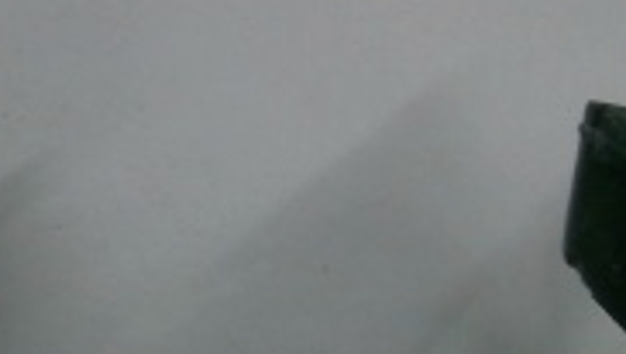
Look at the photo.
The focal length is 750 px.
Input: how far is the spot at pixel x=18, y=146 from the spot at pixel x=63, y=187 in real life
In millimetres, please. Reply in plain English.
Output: They're about 10 mm apart.
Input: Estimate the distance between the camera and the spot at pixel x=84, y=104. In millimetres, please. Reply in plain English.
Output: That's 115 mm.
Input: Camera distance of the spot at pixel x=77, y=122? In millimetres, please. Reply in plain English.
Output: Maybe 114 mm.
